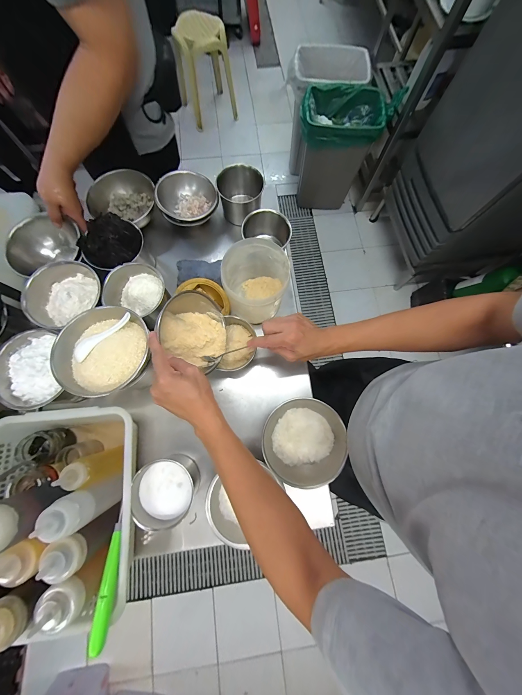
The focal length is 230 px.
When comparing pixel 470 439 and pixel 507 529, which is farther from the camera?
pixel 470 439

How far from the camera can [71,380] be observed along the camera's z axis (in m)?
0.426

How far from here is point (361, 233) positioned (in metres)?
1.604

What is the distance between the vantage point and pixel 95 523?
0.401 m

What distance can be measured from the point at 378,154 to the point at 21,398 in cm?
209.1

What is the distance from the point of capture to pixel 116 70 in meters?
0.447

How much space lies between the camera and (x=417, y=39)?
1.290m

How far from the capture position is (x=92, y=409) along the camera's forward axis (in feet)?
1.456

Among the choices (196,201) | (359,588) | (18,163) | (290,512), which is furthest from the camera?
(18,163)

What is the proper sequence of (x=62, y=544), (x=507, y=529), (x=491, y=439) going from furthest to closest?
(x=62, y=544) → (x=491, y=439) → (x=507, y=529)

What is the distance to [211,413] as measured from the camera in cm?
34.8

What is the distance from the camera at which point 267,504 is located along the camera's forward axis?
0.296 metres

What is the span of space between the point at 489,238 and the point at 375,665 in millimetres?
1614

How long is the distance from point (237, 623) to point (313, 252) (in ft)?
6.845

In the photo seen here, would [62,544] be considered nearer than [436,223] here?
Yes

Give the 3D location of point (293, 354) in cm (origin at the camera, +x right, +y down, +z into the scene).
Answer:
(6.0, 1.3, 42.5)

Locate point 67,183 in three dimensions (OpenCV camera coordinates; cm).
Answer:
(-43.9, -37.2, 52.9)

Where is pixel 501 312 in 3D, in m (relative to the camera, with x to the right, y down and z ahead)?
(0.324, -0.047, 0.314)

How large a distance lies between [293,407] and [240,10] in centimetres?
283.9

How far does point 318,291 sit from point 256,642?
1875 mm

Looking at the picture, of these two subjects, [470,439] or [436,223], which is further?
[436,223]

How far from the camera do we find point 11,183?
4.582ft

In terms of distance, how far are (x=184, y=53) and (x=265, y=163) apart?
70.9 cm
